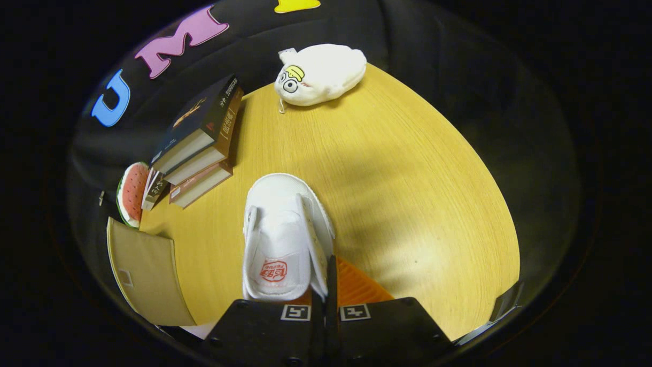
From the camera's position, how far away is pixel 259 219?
15.9 centimetres

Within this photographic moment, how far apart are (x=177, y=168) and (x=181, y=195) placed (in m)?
0.074

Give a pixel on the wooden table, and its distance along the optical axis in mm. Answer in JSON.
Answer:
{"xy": [406, 167], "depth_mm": 213}

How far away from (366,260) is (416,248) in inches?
2.26

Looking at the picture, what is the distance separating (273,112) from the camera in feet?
1.215

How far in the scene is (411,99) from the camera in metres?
0.279

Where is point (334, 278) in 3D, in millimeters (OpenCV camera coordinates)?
(6, 74, 103)

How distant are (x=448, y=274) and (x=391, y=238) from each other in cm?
8.8

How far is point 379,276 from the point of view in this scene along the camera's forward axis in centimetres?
15.6

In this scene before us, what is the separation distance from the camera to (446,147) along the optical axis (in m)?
0.210

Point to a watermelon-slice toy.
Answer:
(131, 193)

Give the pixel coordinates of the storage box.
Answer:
[145, 268]

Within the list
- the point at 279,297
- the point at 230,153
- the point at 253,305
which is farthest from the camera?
the point at 230,153

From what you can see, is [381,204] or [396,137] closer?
[381,204]

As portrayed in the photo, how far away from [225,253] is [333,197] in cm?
19.7

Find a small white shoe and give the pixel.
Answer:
[281, 231]

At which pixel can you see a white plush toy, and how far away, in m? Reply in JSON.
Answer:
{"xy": [321, 73], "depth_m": 0.255}

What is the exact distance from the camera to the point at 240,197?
265 mm

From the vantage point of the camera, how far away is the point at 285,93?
11.61 inches

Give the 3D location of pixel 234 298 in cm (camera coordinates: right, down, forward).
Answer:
(-13.6, 19.4, 17.8)

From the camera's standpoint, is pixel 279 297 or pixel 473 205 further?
pixel 473 205

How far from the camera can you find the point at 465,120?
510 millimetres
